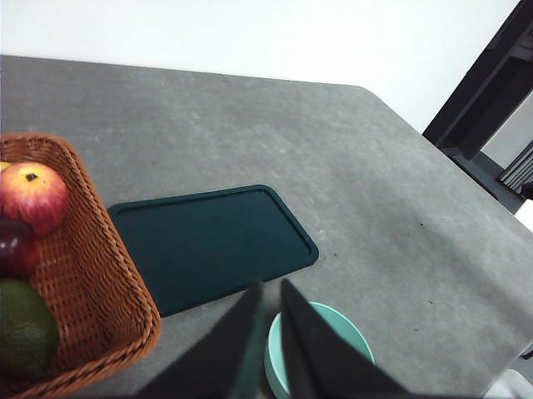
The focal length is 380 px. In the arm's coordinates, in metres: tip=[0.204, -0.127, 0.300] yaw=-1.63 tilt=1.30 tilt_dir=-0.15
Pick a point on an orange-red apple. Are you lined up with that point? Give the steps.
Orange-red apple: pixel (34, 193)
Going straight down, the gripper lands: below the image
Gap right in the image ≈ -0.179 m
Gap up in the image ≈ 0.213 m
Image right, in the arm's axes = (cos(yaw), sin(yaw)) = (cos(-1.63), sin(-1.63)) = (-0.059, -0.998)
Image up, in the arm's axes = (-sin(yaw), cos(yaw)) = (0.998, -0.059)
Move = gap right × image right + gap up × image up = -0.179 × (-0.059, -0.998) + 0.213 × (0.998, -0.059) = (0.223, 0.166) m
Target = tip + move = (0.204, -0.127) + (0.223, 0.166) = (0.427, 0.039) m
Distance to move = √(0.223² + 0.166²) = 0.278 m
Lined up (within 0.02 m)? 0.278 ≥ 0.02, so no
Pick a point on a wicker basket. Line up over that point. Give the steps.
Wicker basket: pixel (89, 283)
Going straight down, the gripper lands: below the image
Gap right in the image ≈ -0.110 m
Gap up in the image ≈ 0.172 m
Image right, in the arm's axes = (cos(yaw), sin(yaw)) = (cos(-1.63), sin(-1.63)) = (-0.059, -0.998)
Image up, in the arm's axes = (-sin(yaw), cos(yaw)) = (0.998, -0.059)
Move = gap right × image right + gap up × image up = -0.110 × (-0.059, -0.998) + 0.172 × (0.998, -0.059) = (0.178, 0.100) m
Target = tip + move = (0.204, -0.127) + (0.178, 0.100) = (0.382, -0.027) m
Distance to move = √(0.178² + 0.100²) = 0.204 m
Lined up before the move (within 0.02 m)? 0.204 ≥ 0.02, so no
